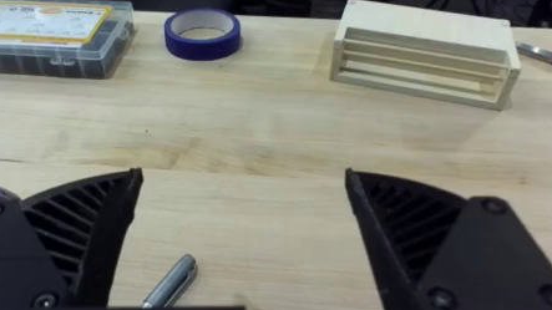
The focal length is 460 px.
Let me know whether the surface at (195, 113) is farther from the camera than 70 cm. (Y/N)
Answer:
N.
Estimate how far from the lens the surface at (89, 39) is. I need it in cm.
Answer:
Approx. 49.3 cm.
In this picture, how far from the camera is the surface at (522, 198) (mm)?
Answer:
Approx. 403 mm.
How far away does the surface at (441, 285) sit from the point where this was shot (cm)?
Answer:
Approx. 11.5 cm.
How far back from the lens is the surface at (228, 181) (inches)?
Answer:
Approx. 15.6 in.
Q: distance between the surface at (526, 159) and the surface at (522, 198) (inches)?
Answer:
Approx. 2.1 in.
